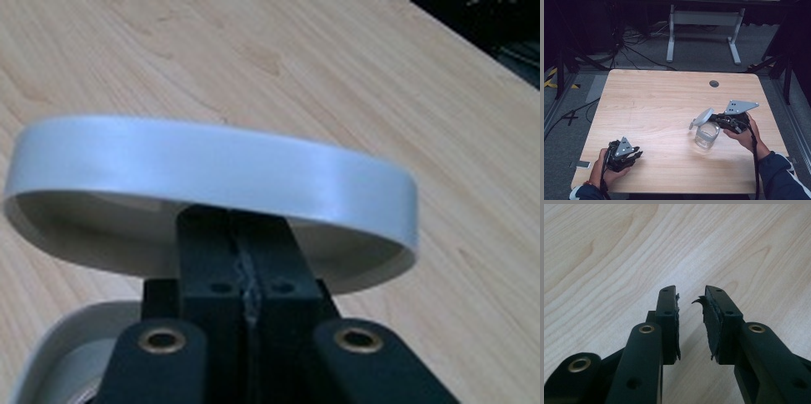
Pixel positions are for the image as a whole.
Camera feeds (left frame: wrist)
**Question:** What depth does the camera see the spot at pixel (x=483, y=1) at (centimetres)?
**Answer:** Roughly 178.6 cm from the viewpoint.

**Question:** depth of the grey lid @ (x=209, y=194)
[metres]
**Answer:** It's roughly 0.081 m from the lens.

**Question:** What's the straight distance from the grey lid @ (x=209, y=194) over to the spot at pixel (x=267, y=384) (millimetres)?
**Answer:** That's roughly 27 mm.

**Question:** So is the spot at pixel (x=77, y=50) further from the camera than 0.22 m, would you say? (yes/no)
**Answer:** Yes.

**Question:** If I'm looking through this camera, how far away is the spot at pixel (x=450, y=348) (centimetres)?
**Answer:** It's 28.9 cm away.

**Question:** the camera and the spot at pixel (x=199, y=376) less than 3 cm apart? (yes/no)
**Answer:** No.

